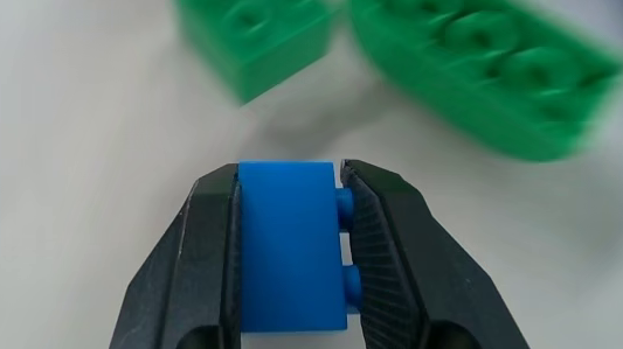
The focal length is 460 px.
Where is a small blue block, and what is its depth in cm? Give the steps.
Pixel: (292, 263)
Edge pixels: (298, 161), (301, 332)
Size in the image = √((301 - 298)² + (332 - 161)²) = 171 px
True size ≈ 3.2 cm
Distance = focal length × true size / size in the image = 460 × 3.2 / 171 = 8.6 cm
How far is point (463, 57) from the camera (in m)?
0.10
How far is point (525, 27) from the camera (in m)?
0.11
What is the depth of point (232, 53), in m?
0.11
